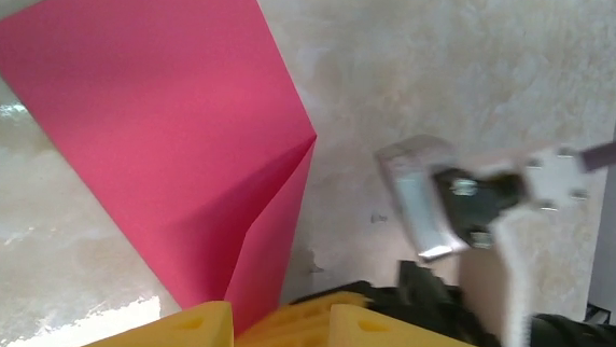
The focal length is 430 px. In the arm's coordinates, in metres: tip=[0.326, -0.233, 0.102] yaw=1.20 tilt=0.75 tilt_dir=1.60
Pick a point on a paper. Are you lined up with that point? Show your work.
Paper: pixel (150, 72)
Spot straight below the gripper: (128, 225)
Error right in the picture ≈ 0.012 m
Error up in the picture ≈ 0.056 m
Picture right, in the arm's axes = (cos(yaw), sin(yaw)) = (cos(1.20), sin(1.20)) = (0.362, 0.932)
Picture up, in the arm's axes = (-sin(yaw), cos(yaw)) = (-0.932, 0.362)
Move = error right × picture right + error up × picture up = 0.012 × (0.362, 0.932) + 0.056 × (-0.932, 0.362) = (-0.048, 0.031) m
Goal = tip + move = (0.326, -0.233) + (-0.048, 0.031) = (0.278, -0.202) m
Length of the move = √((-0.048)² + 0.031²) = 0.057 m
Lined up (within 0.02 m)? 0.057 ≥ 0.02, so no
